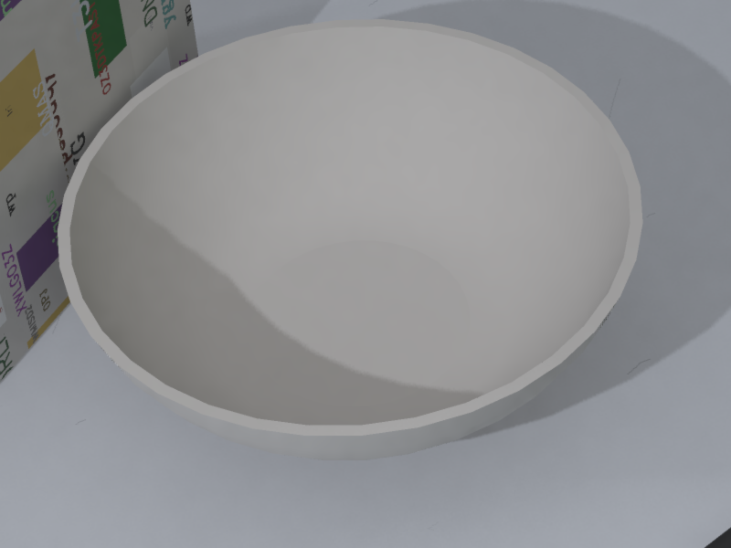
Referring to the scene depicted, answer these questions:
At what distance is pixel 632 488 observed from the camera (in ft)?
1.697

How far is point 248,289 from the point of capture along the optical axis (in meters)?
0.563

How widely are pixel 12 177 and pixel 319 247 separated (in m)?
0.090

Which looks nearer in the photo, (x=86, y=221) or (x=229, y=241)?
(x=86, y=221)

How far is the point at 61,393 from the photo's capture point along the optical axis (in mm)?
548

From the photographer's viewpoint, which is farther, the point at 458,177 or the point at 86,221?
the point at 458,177

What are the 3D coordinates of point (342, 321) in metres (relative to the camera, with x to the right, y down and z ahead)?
(-0.006, 0.012, 0.554)

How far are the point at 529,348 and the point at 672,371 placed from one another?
38 mm

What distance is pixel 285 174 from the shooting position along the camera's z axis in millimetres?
579

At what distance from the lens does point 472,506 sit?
51.6cm

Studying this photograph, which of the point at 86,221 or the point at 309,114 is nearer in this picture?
the point at 86,221

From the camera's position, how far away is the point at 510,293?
1.819 ft

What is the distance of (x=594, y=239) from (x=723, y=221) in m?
0.055

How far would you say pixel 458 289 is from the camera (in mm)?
559

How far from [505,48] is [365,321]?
0.081 m

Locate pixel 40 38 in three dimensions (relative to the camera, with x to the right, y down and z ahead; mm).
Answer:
(-78, -56, 514)

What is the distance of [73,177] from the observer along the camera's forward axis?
0.537 m

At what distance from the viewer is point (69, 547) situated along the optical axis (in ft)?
1.688

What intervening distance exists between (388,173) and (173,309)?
0.073 metres

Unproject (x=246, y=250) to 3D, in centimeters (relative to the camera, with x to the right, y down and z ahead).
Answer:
(-3.2, -0.6, 57.1)

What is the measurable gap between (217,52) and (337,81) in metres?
0.034
